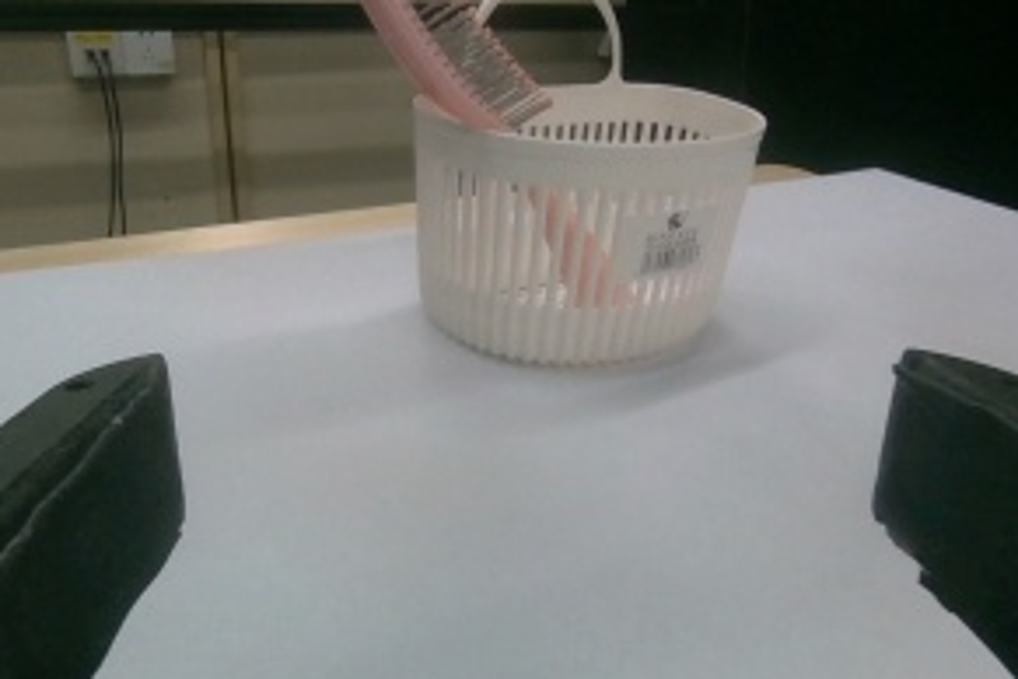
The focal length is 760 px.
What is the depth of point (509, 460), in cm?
27.3
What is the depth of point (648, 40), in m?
1.399
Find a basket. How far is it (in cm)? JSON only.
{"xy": [578, 208], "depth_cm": 29.0}
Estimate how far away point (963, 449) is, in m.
0.078
